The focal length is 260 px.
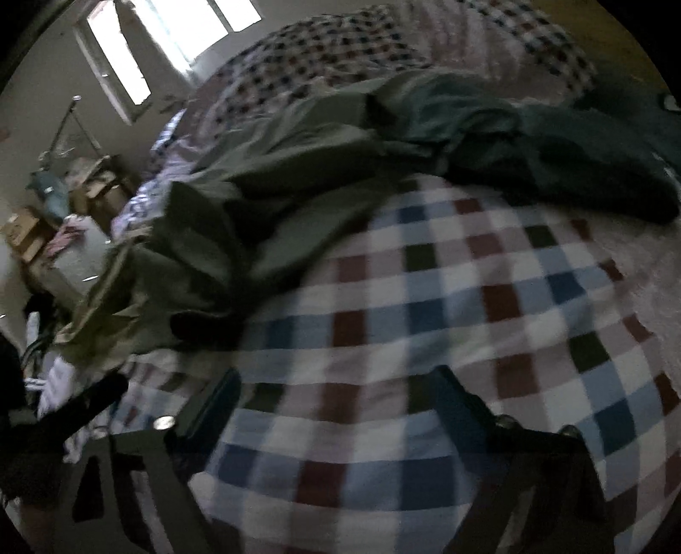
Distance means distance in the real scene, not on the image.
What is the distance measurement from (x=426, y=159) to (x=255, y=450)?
0.297m

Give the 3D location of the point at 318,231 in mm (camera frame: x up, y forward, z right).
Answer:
(55, 221, -15)

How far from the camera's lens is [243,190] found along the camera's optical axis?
26.1 centimetres

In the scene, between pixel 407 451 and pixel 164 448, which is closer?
pixel 164 448

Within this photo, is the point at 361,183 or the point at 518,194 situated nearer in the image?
the point at 518,194

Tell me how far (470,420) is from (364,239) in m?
0.162

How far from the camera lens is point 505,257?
0.493 ft

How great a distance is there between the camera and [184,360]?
0.200m

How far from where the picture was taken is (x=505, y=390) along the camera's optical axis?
0.338ft

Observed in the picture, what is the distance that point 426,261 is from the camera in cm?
17.4

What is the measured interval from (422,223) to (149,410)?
27.6 cm

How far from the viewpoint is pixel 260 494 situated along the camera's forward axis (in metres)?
0.102

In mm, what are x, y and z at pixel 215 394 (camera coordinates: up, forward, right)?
(-37, 86, -45)

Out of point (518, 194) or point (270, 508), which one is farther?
point (518, 194)

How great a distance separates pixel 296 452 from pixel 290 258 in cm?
14.3

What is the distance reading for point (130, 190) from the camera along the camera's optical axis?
3.557 ft

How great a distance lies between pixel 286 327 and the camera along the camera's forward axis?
0.602 ft
